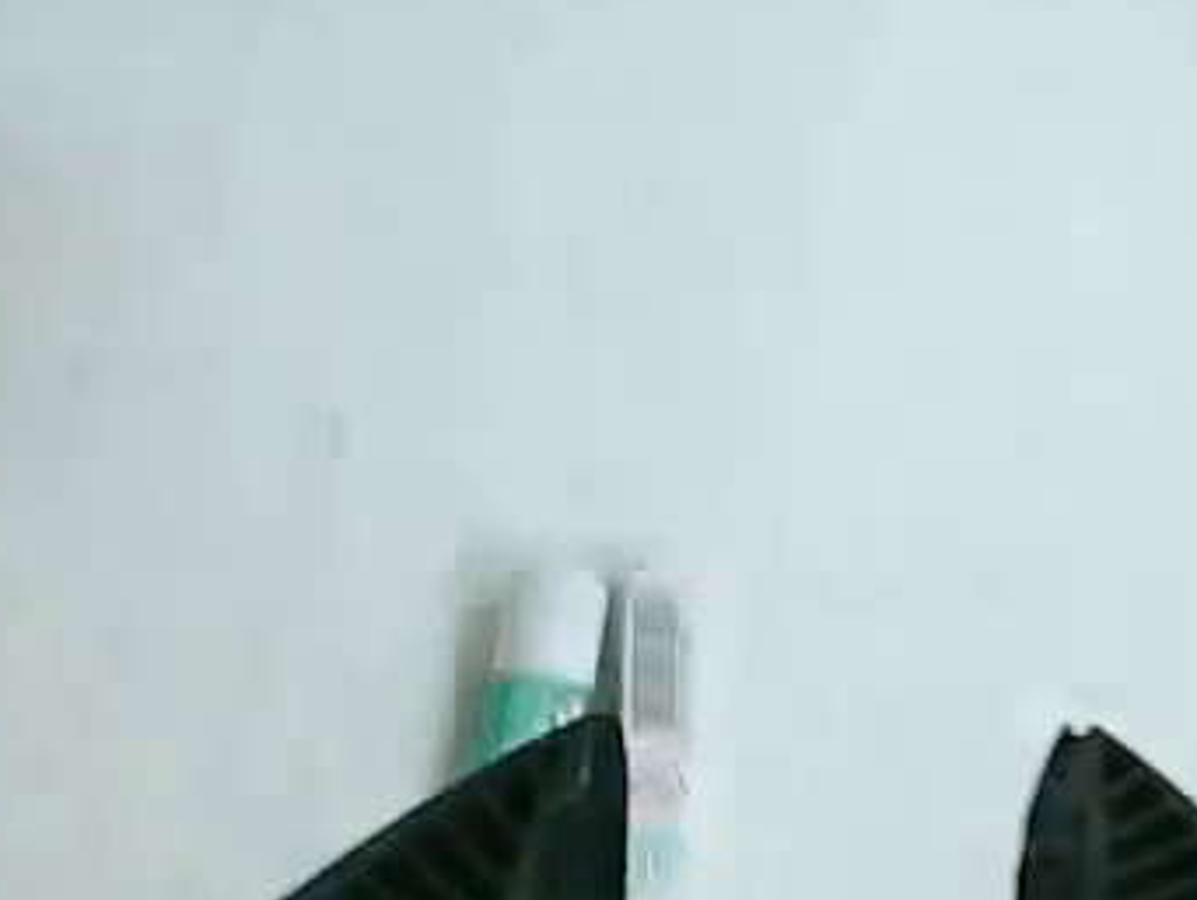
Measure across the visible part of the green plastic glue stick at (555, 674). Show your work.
Actual size ≈ 2.0 cm
Edge pixels: (494, 661), (593, 683)
Size in the image = √((593 − 494)² + (683 − 661)²) = 101 px
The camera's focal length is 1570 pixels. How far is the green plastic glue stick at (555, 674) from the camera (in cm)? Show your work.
Distance = focal length × actual size / size in the image = 1570 × 2.0 / 101 = 31.1 cm
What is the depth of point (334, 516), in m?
0.32
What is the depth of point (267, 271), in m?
0.33
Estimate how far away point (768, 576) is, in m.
0.35
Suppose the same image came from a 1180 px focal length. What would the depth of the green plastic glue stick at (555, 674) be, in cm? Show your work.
Distance = focal length × actual size / size in the image = 1180 × 2.0 / 101 = 23.4 cm
